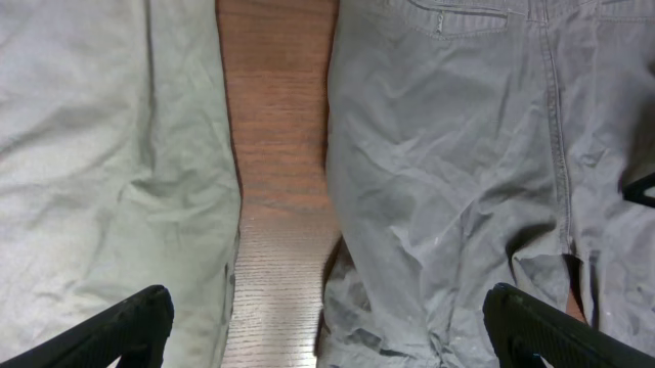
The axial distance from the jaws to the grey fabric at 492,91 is 28.7 centimeters.
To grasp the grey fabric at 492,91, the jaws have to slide right.
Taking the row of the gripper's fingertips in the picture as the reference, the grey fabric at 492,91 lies above it.
